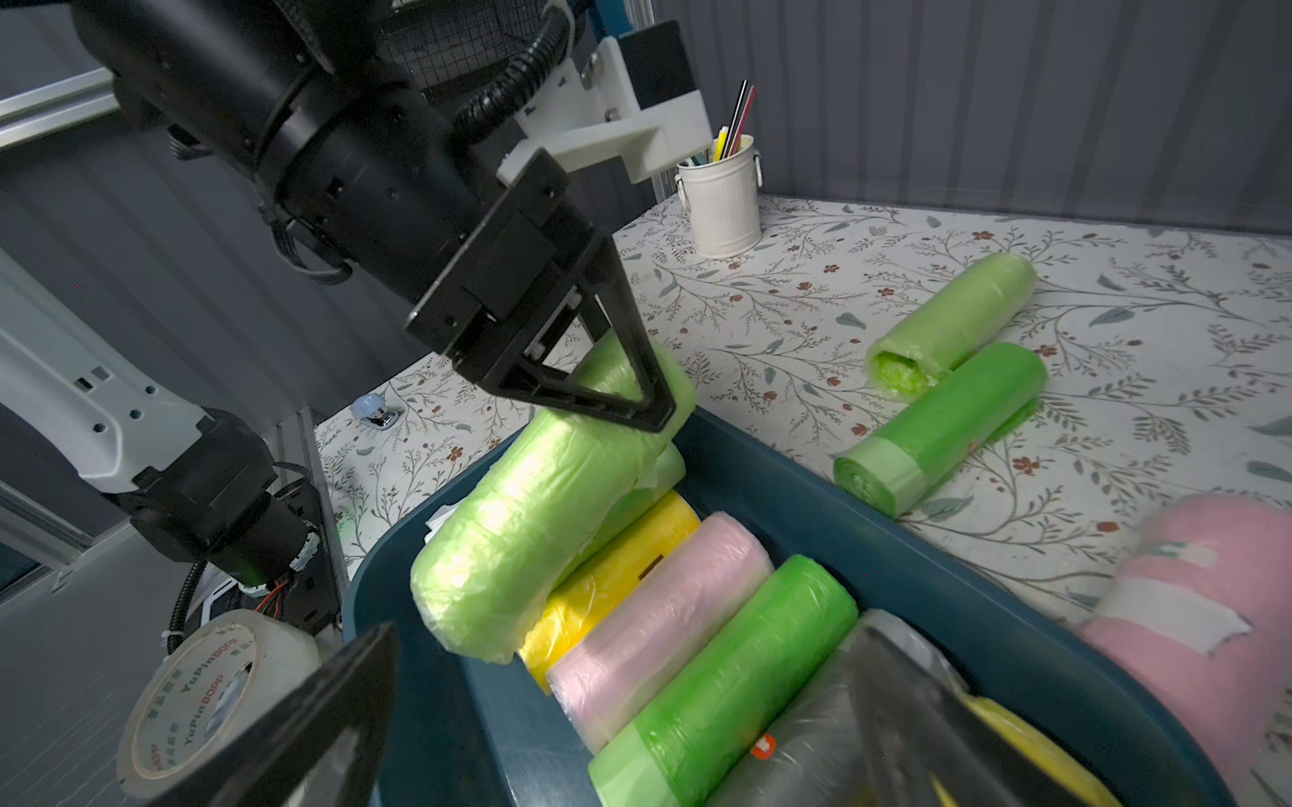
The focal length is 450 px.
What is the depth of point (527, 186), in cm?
12.8
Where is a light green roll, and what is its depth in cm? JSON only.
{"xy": [531, 502], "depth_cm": 17.1}
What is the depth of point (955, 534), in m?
0.269
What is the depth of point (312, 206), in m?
0.133
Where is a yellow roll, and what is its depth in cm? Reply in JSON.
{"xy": [616, 566], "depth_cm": 26.9}
